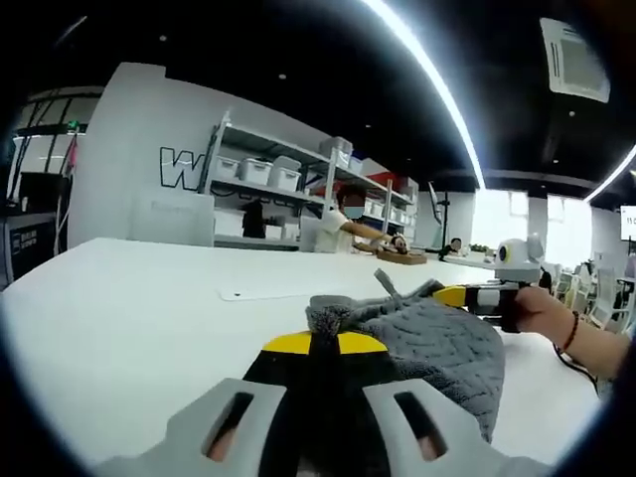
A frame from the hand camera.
Work out how far pixel (292, 211) is from the camera's viewpoint.
Options: 3.25 metres | 8.00 metres | 5.10 metres
Answer:
3.25 metres
Find the distance between the grey towel seen at (437, 343) and the camera.
Options: 0.27 metres | 0.14 metres
Answer:
0.14 metres
How far is it from pixel (292, 211) over to pixel (288, 238)?
Options: 0.68 metres | 0.34 metres | 2.75 metres | 1.36 metres
Answer:
0.68 metres
Is it more than 2 metres from the camera to pixel (288, 238)?
Options: Yes | No
Answer:
Yes
Could you work out the distance between pixel (351, 367) and the grey towel seen at (437, 343)?
Options: 0.03 metres | 0.12 metres | 0.05 metres | 0.07 metres
Answer:
0.12 metres
How far is pixel (284, 214) from me, looking through this camera?
Options: 5.49 metres | 3.16 metres | 9.54 metres
Answer:
3.16 metres
